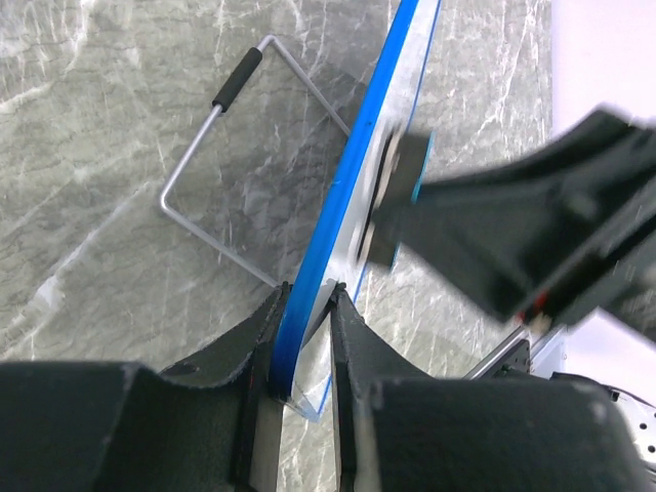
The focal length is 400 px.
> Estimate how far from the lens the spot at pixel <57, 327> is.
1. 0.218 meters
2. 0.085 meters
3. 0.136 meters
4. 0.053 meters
1.
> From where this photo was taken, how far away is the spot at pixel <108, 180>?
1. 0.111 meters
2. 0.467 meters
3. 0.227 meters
3.
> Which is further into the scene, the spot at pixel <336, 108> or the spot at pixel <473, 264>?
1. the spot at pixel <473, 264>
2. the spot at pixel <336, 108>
2.
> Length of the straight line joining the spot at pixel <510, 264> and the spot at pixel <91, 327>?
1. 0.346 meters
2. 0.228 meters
2.
